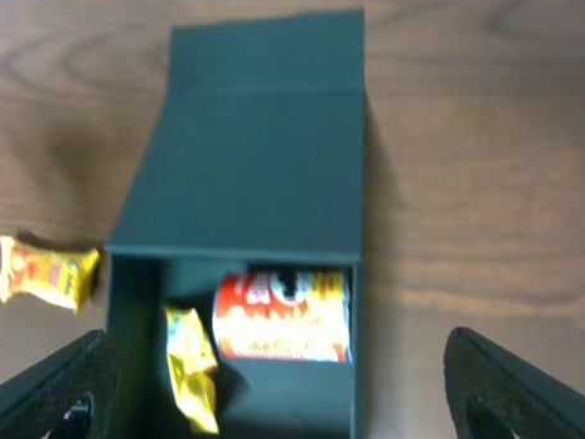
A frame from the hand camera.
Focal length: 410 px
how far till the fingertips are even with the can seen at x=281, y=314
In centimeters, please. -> 16.8 cm.
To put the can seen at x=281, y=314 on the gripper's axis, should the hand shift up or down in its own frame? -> Down.
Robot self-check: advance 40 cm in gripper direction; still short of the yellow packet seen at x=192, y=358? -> Nope.
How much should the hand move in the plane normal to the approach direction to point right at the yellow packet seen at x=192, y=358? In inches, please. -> Left by 2.8 in, then down by 7.6 in.
